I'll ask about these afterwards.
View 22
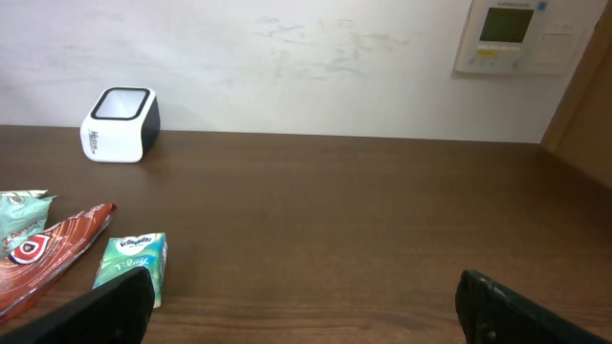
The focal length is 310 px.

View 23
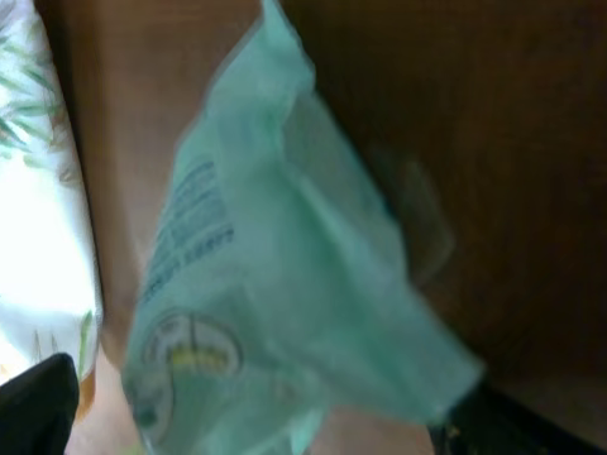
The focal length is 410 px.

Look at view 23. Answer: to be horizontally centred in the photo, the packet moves right.
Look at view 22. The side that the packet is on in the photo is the left.
